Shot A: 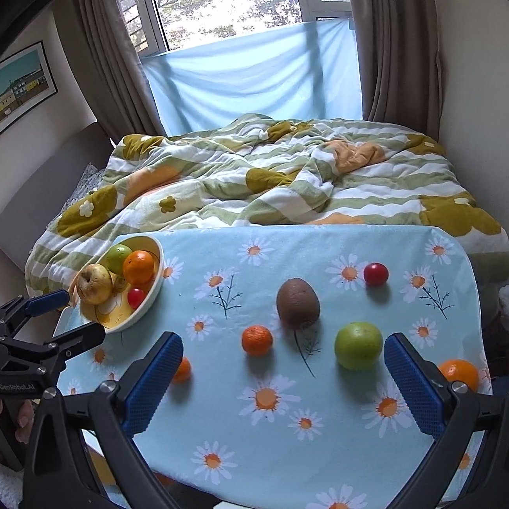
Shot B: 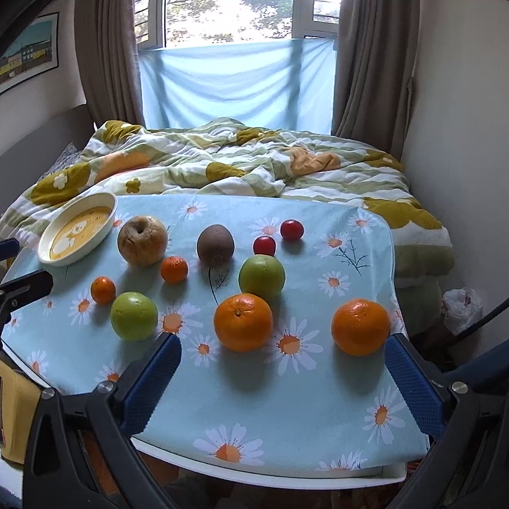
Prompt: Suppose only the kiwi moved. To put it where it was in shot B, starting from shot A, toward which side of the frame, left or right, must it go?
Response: left

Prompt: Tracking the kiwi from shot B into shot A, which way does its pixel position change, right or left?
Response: right

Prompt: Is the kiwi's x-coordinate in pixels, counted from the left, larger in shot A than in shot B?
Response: yes

